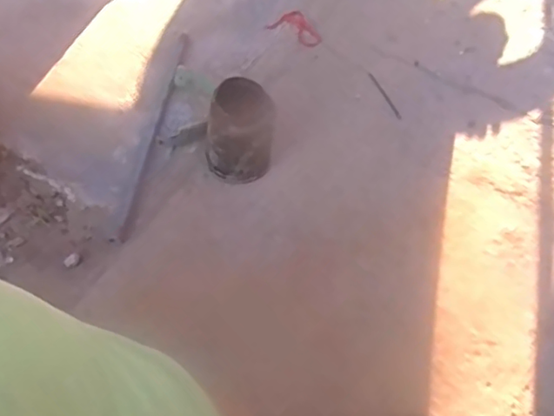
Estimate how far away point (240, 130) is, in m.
1.095
